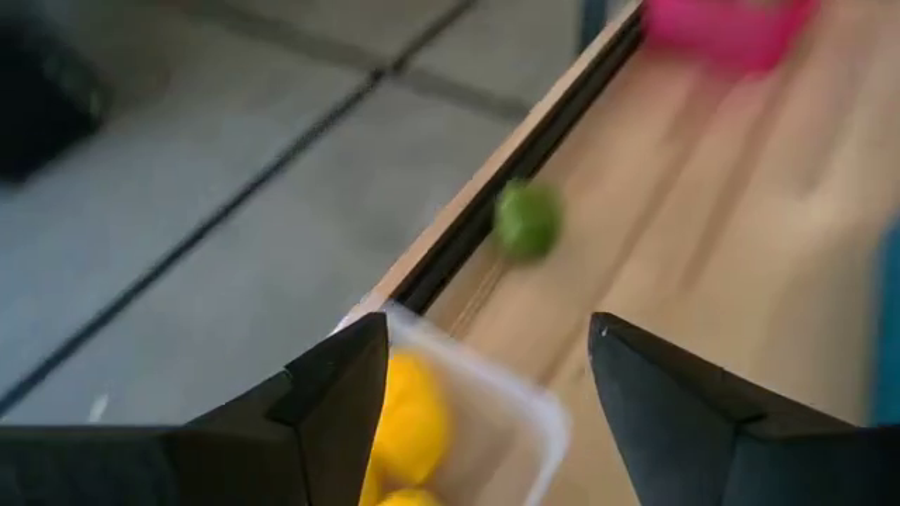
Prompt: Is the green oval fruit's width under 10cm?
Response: yes

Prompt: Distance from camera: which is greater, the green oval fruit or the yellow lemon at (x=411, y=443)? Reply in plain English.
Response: the green oval fruit

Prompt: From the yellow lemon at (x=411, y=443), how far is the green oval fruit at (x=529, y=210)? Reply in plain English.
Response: That's roughly 15.9cm.

